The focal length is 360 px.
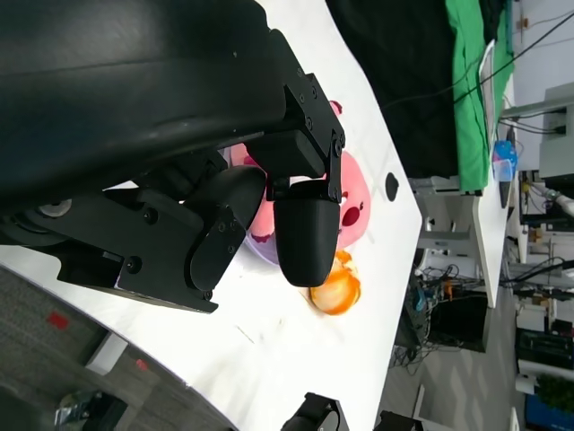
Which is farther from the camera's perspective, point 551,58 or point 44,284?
point 551,58

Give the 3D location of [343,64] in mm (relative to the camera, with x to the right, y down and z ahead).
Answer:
(86, -250, 584)

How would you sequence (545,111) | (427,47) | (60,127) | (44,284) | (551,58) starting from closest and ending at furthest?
1. (60,127)
2. (44,284)
3. (427,47)
4. (545,111)
5. (551,58)

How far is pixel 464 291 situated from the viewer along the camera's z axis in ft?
8.871

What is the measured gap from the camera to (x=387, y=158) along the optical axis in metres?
0.722

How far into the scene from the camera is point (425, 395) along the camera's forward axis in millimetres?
2907

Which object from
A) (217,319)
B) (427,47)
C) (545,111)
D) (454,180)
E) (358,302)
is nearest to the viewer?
(217,319)

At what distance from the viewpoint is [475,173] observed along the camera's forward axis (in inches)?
40.13

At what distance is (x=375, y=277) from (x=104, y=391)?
2.707ft

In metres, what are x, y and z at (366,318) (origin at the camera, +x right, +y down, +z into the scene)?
(0.133, 0.184, 0.634)

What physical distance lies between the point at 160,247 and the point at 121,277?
1.2 centimetres

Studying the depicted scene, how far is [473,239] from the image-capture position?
131.4 cm

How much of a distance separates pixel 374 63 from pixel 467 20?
23.5 cm

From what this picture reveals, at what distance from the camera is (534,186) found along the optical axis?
291.2 cm

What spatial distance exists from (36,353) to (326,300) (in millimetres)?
798

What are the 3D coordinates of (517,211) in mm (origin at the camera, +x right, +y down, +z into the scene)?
(1762, -32, 2761)

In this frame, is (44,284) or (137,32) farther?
(44,284)

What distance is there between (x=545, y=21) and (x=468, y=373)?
3.643m

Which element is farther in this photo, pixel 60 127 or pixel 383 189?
pixel 383 189

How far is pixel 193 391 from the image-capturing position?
34.0 cm

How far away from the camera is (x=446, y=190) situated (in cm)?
113.7

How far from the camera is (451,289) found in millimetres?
2731
